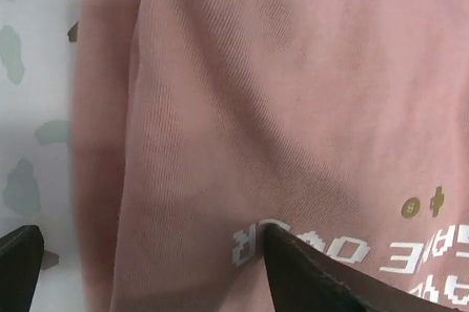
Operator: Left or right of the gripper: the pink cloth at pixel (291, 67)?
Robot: Right
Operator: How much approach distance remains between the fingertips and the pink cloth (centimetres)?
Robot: Roughly 0.9 cm
